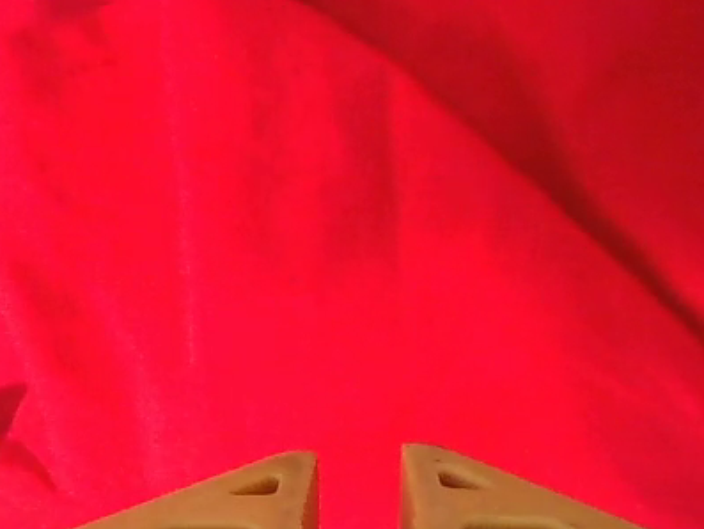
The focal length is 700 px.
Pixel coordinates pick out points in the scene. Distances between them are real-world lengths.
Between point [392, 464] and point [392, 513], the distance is 0.012 m.
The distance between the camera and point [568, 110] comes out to 0.125 m.
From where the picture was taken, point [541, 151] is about 0.130 m away.
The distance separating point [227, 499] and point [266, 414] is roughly 0.089 m.
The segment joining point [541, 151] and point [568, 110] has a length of 0.009 m.
